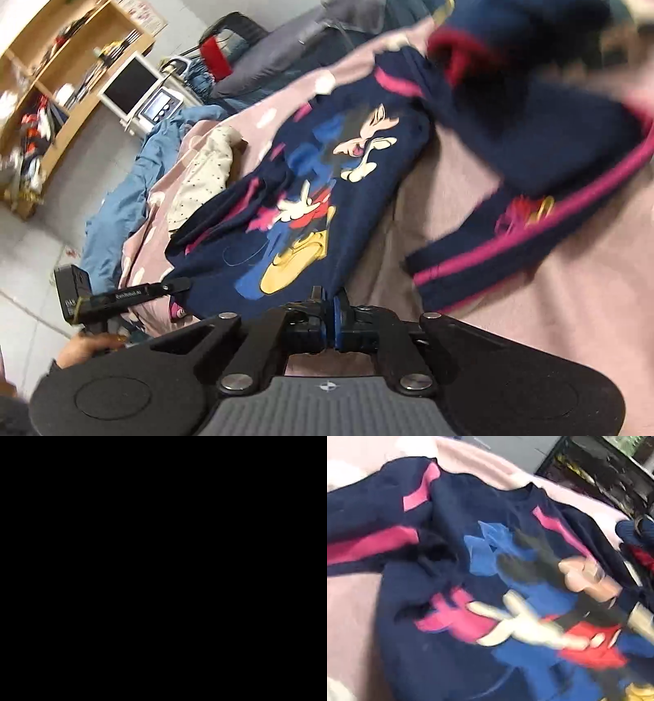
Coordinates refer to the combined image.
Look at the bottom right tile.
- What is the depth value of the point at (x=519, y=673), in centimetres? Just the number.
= 27.4
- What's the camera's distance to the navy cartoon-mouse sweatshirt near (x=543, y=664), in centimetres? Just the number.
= 29.4
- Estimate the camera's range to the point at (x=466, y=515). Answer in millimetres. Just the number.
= 440
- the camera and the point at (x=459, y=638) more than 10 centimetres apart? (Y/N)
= Y
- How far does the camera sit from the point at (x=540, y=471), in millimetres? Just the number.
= 1250
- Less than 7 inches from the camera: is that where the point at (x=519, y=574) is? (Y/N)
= N
